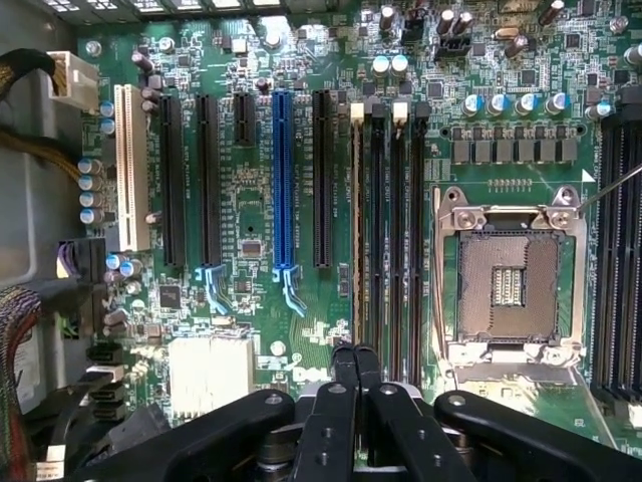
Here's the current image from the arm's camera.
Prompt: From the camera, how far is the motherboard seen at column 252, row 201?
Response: Approximately 21.4 centimetres.

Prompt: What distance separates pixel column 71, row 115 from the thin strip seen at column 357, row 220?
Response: Approximately 16.7 centimetres.

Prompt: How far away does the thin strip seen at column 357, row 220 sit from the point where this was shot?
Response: Approximately 20.7 centimetres.

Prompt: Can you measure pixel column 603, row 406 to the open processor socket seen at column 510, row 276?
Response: Approximately 8.3 centimetres.

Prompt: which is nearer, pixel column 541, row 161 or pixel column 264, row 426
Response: Pixel column 264, row 426.

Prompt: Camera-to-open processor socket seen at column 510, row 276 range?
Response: Approximately 20.4 centimetres.

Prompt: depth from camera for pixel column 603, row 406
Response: Approximately 20.3 centimetres.

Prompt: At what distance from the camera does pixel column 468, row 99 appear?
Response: Approximately 19.3 centimetres.

